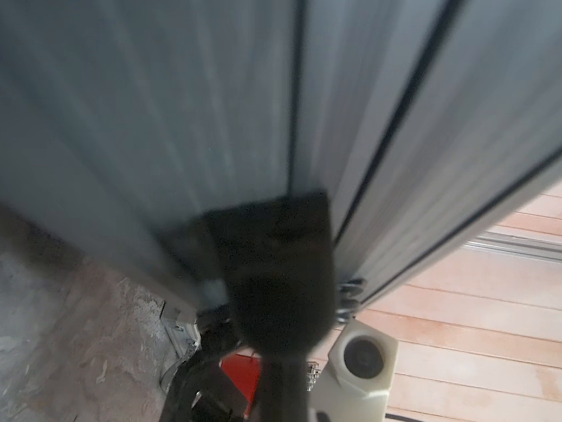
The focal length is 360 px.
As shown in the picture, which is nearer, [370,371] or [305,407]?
[305,407]

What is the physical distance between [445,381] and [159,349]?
2.312 feet

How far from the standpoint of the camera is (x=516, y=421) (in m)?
0.768

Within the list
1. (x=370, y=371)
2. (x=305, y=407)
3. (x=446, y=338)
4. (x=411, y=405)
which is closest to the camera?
(x=305, y=407)

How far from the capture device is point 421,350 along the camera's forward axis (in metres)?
0.815

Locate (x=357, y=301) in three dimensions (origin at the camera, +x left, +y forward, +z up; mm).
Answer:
(-25, 117, -28)

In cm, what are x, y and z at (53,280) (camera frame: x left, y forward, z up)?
(10.5, 16.7, -3.0)

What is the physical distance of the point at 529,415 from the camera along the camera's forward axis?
2.542 feet

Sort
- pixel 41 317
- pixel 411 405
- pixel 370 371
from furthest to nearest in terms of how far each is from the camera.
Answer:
1. pixel 411 405
2. pixel 370 371
3. pixel 41 317

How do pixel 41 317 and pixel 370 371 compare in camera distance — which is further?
pixel 370 371

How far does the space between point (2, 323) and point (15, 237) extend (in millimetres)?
31

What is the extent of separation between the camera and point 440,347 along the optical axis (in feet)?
2.696

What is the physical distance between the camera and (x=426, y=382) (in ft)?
2.579

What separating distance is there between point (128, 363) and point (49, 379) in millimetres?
94

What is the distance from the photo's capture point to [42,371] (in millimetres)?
167

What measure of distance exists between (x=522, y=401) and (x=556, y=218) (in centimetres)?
40.7

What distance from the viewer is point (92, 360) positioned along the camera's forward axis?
0.210 m

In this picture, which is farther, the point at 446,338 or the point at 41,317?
the point at 446,338

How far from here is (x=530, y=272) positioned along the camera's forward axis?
927mm

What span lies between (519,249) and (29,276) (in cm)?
107.9

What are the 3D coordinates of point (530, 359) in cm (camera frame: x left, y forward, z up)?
(-57.4, 82.9, -32.1)

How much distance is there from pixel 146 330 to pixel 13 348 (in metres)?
0.145

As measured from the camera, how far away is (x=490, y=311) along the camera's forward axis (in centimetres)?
87.0
